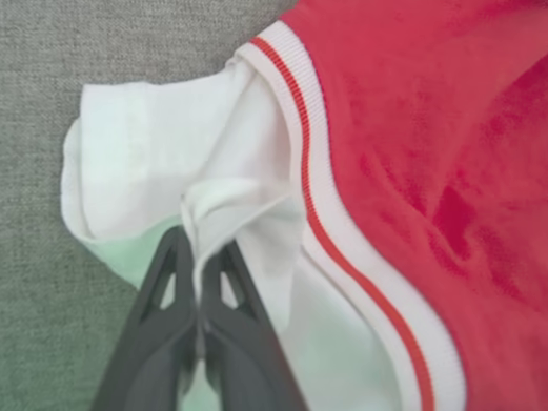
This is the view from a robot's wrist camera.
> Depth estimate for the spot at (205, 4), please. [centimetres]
Approximately 14.5 centimetres
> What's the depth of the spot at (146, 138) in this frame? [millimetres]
Approximately 123 millimetres
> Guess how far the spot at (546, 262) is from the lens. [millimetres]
Approximately 146 millimetres
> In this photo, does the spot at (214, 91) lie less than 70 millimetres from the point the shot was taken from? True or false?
False
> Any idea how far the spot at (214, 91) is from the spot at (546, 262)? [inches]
Approximately 3.9 inches
